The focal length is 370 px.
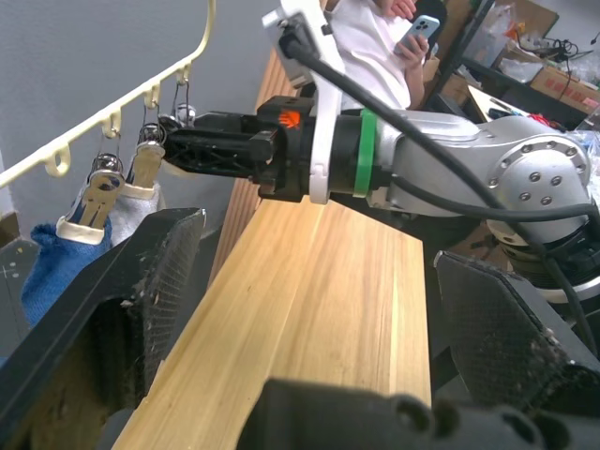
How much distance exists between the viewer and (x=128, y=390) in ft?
0.220

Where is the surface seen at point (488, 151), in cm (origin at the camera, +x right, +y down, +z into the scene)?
(10.1, -4.0, 19.6)

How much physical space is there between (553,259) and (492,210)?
0.199 feet

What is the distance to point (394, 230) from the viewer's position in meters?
0.581

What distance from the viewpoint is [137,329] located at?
6.2 cm

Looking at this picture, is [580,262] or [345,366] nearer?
[580,262]

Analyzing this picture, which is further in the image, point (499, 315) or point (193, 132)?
point (193, 132)

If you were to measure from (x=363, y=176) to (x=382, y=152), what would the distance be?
18 mm

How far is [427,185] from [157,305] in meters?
0.173

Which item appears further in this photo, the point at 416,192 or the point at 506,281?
the point at 416,192

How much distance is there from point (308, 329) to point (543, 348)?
0.362 metres

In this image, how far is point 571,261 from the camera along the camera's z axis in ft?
0.708

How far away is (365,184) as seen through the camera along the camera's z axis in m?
0.203

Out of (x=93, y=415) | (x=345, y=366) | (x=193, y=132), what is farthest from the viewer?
(x=345, y=366)

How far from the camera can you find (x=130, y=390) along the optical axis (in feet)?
0.221

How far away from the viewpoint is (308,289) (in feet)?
1.498

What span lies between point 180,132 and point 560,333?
0.589 feet

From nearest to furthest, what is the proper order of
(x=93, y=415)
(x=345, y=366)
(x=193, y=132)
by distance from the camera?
(x=93, y=415), (x=193, y=132), (x=345, y=366)

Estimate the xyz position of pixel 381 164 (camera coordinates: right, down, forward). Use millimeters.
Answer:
(45, -34, 204)

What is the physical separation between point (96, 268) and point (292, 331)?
0.355 m

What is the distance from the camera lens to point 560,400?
61 millimetres

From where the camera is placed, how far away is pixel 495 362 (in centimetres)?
7.5

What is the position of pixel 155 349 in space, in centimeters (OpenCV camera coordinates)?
(-2.7, 2.3, 7.0)
